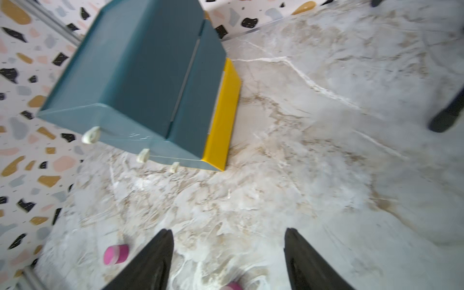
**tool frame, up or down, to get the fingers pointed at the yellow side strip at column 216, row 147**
down

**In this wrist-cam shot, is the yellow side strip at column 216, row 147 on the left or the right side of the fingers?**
left

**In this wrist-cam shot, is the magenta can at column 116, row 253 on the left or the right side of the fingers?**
left

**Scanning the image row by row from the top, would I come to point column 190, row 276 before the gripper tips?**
no

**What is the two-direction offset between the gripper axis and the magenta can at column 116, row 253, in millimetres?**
232 left, then 248 down

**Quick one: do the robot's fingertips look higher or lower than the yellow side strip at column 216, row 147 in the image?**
lower

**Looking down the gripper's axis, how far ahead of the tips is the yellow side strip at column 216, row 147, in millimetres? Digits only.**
189

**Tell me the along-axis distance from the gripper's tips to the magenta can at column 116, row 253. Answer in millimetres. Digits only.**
141

